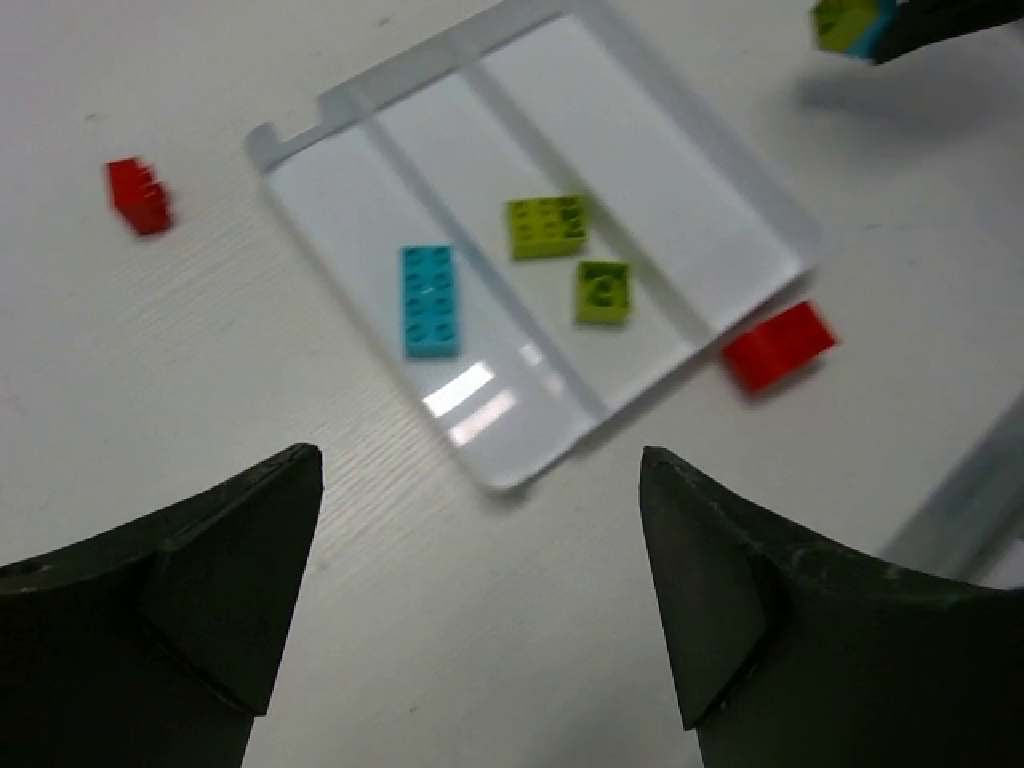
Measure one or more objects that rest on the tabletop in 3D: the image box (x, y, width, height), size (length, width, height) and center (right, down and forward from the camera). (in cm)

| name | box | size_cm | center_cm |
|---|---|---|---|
| red toy brick | [723, 301, 114, 93] | [5.7, 3.2, 3.4] | [15.4, -1.8, 37.6] |
| red toy brick | [107, 158, 66, 77] | [3.2, 2.6, 3.1] | [-22.0, -11.0, 37.0] |

